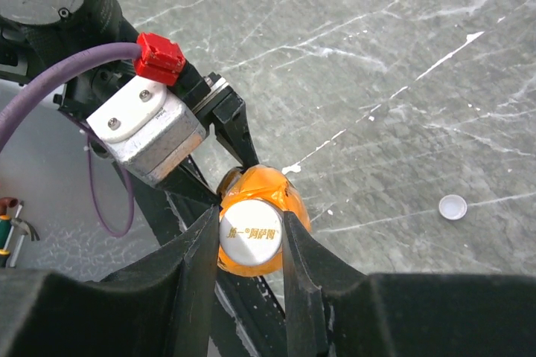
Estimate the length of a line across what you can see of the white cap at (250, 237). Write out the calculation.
Physical span ≈ 3.0 cm
Edges: (250, 199), (250, 265)
Span in the image = 265 - 199 = 66 px
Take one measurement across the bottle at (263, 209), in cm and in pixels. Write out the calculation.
Physical span ≈ 6.4 cm
Edges: (263, 166), (264, 274)
Span in the image = √((264 - 263)² + (274 - 166)²) = 108 px
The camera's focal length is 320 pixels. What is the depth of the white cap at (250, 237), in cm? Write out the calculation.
Distance from the camera = focal length · physical span / span in the image = 320 · 3.0 / 66 = 14.5 cm
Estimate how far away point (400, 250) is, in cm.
42.4
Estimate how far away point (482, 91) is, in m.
0.412
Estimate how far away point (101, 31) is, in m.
0.192
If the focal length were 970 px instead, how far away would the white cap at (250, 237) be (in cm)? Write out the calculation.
Distance from the camera = focal length · physical span / span in the image = 970 · 3.0 / 66 = 44.1 cm
